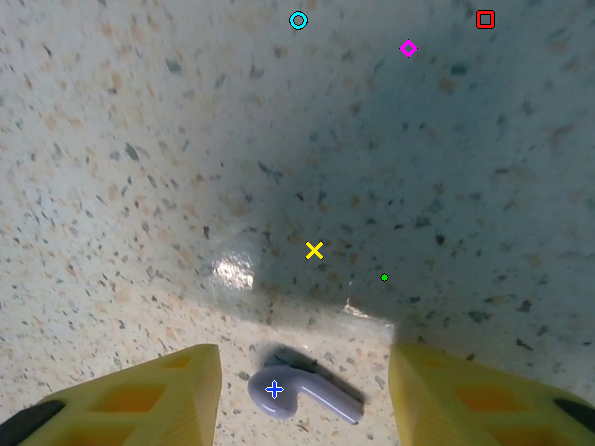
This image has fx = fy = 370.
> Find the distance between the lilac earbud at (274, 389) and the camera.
I'd estimate 4.0 inches.
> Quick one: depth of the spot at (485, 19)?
I'd say 2.6 inches.
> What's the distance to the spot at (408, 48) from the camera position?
2.8 inches or so.
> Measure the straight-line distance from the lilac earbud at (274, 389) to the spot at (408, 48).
About 3.6 inches apart.
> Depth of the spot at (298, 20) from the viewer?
It's roughly 2.9 inches from the lens.
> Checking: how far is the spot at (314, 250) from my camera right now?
Its depth is about 3.6 inches.
